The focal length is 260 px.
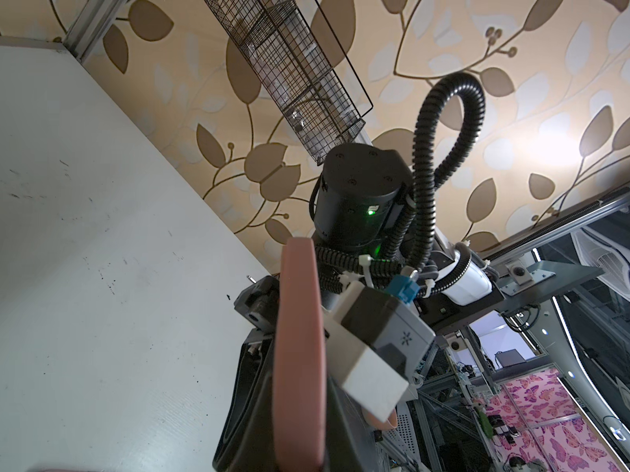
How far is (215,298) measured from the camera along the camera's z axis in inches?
21.46

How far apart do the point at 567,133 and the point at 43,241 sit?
1.02 meters

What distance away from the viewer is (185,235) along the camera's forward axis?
0.56m

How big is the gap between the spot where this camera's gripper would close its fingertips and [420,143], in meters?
0.12

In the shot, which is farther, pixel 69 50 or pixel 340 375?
pixel 69 50

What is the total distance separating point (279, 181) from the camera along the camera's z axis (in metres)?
0.71

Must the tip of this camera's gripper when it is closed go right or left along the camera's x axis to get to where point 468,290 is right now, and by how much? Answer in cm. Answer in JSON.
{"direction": "right", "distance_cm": 21.7}

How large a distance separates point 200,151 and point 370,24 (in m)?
0.48

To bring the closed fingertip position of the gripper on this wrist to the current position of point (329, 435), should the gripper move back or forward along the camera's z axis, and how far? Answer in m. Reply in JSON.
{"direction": "back", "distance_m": 0.030}

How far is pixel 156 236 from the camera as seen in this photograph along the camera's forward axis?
1.604ft

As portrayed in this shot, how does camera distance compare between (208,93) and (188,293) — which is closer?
(188,293)

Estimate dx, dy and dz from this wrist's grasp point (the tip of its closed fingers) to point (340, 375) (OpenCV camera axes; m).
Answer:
(0.017, 0.004, 0.017)

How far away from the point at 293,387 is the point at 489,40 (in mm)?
743

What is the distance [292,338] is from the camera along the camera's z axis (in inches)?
2.66

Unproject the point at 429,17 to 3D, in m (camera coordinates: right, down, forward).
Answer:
(0.229, -0.413, 0.549)

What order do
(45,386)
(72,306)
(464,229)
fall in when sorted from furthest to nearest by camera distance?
(464,229) > (72,306) > (45,386)

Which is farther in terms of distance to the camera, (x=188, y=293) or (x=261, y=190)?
(x=261, y=190)

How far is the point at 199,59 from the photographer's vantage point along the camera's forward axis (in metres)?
0.59

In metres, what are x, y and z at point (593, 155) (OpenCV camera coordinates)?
(0.653, -0.179, 0.665)

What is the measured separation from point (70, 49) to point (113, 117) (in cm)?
18.1

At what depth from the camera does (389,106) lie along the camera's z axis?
622mm

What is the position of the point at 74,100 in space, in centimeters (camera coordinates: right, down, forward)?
(-46.4, -24.4, 47.6)

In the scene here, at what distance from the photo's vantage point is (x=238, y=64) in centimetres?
59.3

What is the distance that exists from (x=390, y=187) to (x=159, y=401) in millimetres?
413

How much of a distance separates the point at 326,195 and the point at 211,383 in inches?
16.22

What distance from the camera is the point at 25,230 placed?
32.0cm

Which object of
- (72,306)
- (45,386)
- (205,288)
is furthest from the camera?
(205,288)
